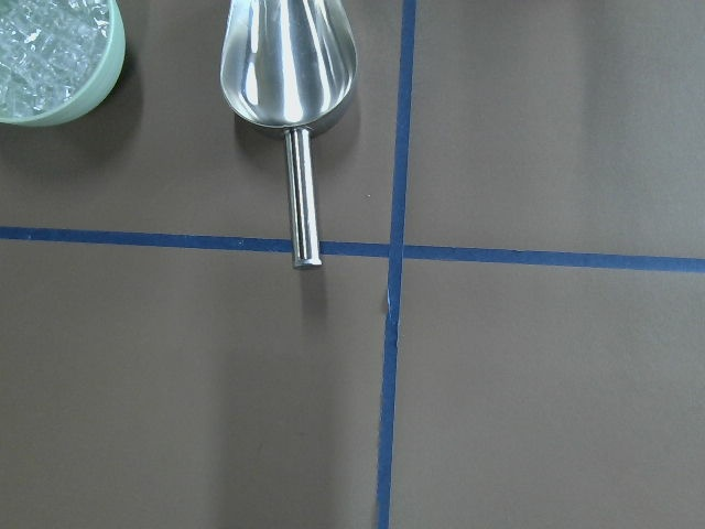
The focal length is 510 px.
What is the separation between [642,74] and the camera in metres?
0.376

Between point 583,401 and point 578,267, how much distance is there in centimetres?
9.6

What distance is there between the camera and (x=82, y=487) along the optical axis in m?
0.382

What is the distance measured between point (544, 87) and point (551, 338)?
0.186m

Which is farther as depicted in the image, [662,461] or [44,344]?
[44,344]

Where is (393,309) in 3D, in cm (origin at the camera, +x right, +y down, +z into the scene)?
(2.9, 3.4, 37.6)

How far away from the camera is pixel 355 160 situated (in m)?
0.386

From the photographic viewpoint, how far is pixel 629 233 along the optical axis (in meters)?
0.369

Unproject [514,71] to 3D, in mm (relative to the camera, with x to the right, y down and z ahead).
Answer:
(121, -144, 383)

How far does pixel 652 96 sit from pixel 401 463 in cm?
32.6

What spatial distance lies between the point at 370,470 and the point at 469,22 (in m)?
0.342

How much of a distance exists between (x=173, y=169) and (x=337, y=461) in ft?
0.831

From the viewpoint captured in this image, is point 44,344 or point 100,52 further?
point 44,344

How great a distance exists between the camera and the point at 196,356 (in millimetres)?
384

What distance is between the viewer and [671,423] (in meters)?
0.358

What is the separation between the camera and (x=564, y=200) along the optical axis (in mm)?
374

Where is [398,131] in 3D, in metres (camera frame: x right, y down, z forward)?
(0.034, -0.099, 0.385)

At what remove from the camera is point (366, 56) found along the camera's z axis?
0.391 m

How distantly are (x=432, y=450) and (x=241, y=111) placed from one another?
0.903 feet

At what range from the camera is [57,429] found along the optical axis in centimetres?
38.7
